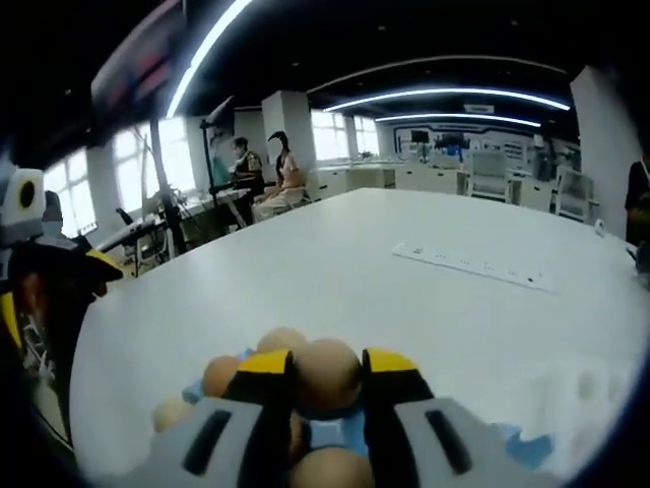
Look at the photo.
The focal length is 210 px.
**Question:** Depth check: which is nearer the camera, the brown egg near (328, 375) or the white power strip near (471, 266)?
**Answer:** The brown egg is nearer.

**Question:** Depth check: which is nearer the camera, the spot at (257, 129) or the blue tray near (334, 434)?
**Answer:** The blue tray near (334, 434) is nearer.

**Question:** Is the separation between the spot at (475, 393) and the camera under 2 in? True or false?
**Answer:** false

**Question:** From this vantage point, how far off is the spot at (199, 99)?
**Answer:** Roughly 2762 mm.

